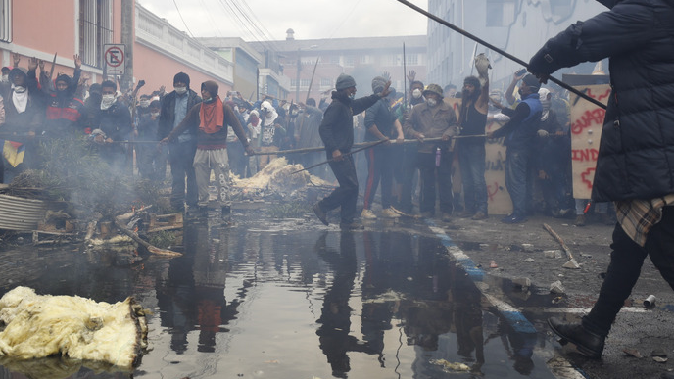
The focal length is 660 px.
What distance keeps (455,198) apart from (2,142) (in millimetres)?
7982

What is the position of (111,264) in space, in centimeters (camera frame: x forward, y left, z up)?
(603, 209, -70)

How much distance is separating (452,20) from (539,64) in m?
37.5

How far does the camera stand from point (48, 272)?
5.56 meters

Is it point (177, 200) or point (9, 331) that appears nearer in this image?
point (9, 331)

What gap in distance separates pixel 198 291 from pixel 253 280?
598 millimetres

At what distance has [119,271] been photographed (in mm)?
5674

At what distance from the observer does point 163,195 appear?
32.5 ft

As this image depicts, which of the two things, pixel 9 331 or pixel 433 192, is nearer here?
pixel 9 331

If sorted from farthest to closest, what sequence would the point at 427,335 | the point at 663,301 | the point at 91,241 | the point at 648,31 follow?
the point at 91,241 > the point at 663,301 > the point at 427,335 > the point at 648,31

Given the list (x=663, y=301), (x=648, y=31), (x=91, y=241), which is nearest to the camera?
(x=648, y=31)

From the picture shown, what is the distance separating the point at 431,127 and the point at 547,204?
2184 mm

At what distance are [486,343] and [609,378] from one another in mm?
689

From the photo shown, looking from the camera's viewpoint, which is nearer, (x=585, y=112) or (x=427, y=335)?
(x=427, y=335)

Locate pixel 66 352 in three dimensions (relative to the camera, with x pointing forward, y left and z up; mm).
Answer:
(3373, 1403, -842)

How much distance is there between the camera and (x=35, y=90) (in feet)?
34.3

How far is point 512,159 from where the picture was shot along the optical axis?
10.0m

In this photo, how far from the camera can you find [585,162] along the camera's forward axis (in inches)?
351

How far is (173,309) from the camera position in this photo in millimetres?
4380

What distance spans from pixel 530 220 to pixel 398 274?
4.88 metres

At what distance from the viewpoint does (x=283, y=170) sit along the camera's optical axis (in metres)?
16.0

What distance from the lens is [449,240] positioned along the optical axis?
312 inches

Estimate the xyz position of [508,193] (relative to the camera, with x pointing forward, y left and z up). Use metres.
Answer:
(10.70, -2.76, -0.06)
